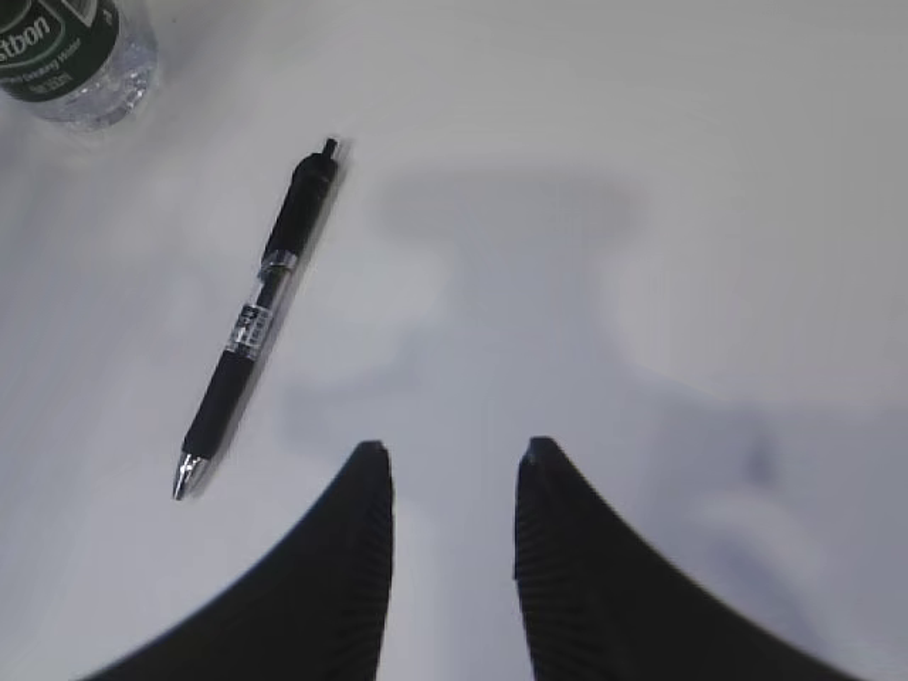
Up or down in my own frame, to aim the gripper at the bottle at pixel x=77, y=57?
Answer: Up.
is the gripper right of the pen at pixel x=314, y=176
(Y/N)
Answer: Y.
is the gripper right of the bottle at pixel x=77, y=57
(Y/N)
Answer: Y.
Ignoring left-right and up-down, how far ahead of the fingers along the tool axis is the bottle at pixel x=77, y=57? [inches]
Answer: About 8.0 inches.
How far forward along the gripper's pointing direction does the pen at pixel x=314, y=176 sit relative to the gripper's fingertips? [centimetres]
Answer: About 17.4 centimetres.
